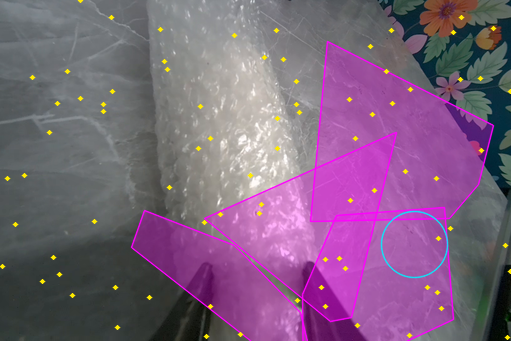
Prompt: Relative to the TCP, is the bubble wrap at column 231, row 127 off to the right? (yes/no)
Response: no

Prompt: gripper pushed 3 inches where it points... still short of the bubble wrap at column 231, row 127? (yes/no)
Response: no

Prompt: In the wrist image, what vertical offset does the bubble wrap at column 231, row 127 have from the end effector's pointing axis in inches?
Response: 2.1 inches up

